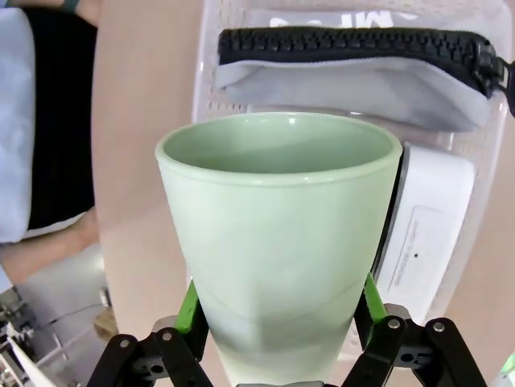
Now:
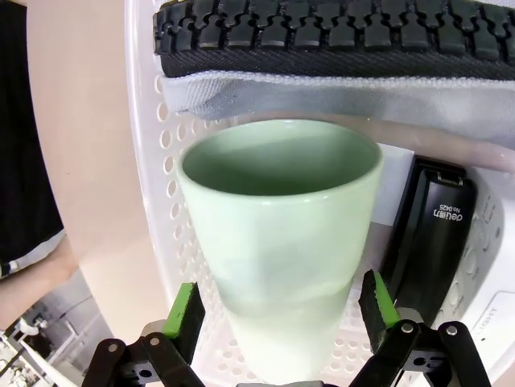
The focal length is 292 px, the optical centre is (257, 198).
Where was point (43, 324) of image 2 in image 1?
[29, 332]
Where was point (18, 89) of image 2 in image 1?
[77, 79]
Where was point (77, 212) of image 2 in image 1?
[111, 183]
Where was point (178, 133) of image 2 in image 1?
[216, 106]
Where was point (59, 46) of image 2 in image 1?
[125, 51]
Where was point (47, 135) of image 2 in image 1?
[98, 118]
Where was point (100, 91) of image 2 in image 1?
[154, 87]
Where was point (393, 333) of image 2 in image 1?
on the gripper
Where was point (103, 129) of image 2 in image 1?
[151, 115]
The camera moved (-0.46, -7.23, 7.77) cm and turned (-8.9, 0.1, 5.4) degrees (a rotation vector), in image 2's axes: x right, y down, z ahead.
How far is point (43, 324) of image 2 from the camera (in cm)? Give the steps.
Match in image 1: (29, 332)
Lens distortion: too large to triangulate
Estimated depth: about 281.1 cm
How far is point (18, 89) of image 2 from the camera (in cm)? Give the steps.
Match in image 1: (77, 79)
Lens distortion: too large to triangulate
Estimated depth: about 23.7 cm
